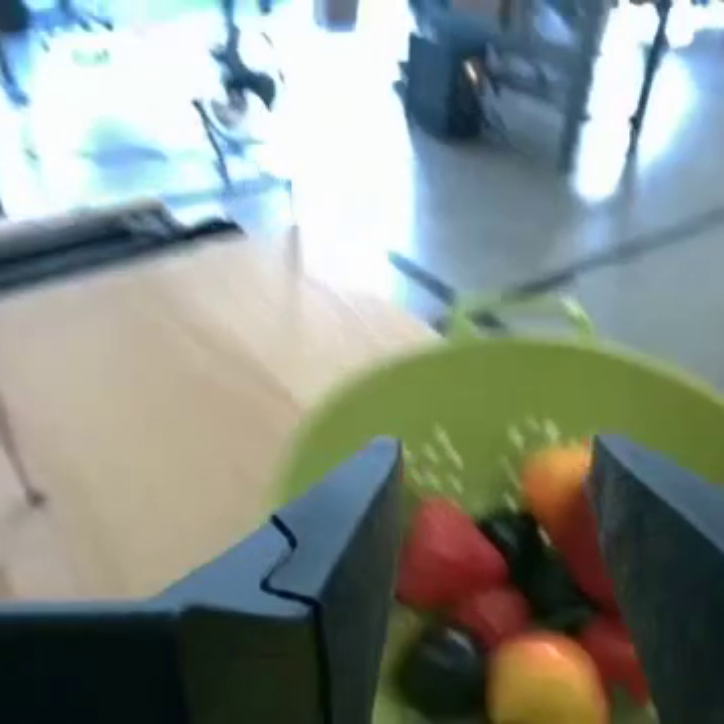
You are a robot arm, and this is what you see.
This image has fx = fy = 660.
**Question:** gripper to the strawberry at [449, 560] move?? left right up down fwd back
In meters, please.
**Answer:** 0.009 left, 0.065 down and 0.063 forward

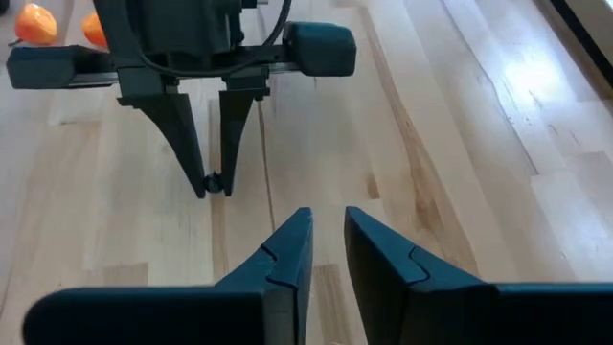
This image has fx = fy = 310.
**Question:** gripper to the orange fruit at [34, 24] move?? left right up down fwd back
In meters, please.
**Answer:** 0.249 left, 0.080 up and 0.206 forward

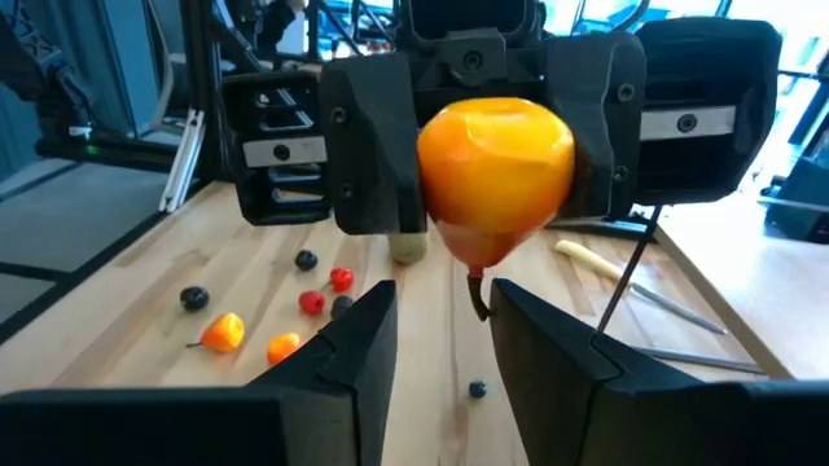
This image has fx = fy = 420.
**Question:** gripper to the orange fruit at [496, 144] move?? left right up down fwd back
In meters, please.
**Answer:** 0.004 right, 0.044 up and 0.024 back

